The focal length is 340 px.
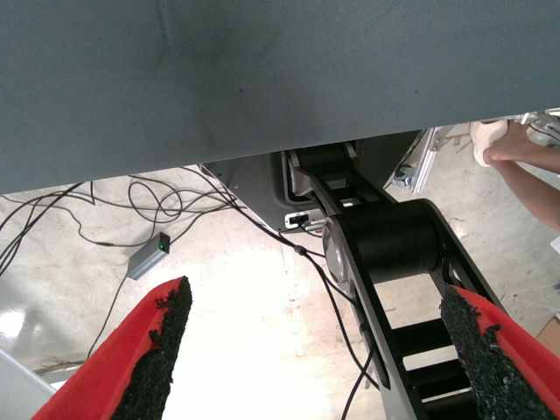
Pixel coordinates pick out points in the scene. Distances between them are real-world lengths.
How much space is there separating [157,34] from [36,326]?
6.114ft

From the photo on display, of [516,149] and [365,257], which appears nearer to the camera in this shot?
[365,257]

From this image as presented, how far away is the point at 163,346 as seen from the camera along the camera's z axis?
73 millimetres

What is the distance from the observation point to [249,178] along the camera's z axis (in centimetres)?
89.6

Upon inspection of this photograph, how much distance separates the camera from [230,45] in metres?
0.17

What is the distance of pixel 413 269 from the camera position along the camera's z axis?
0.52m

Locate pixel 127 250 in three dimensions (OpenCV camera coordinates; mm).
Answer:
(-641, 150, 1370)

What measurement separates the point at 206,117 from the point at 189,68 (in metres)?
0.03

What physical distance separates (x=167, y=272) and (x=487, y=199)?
1555 millimetres

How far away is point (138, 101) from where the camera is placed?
17.3 cm

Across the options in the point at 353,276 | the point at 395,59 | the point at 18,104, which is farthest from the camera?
the point at 353,276

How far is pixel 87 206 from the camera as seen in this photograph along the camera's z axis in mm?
1205

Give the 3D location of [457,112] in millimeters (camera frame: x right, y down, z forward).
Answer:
(113, -67, 222)

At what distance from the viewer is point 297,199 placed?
94.5cm

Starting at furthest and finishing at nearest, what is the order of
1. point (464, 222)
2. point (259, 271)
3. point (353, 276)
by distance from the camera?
1. point (464, 222)
2. point (259, 271)
3. point (353, 276)

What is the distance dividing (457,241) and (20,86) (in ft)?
1.62

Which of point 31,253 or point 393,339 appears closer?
point 393,339

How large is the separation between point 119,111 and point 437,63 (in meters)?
0.18

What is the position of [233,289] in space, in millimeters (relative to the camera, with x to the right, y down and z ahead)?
(-254, 365, 1644)

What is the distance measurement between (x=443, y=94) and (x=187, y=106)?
154 millimetres

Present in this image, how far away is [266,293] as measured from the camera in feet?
5.62

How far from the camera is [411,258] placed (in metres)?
0.51

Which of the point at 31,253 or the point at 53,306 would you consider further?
the point at 53,306
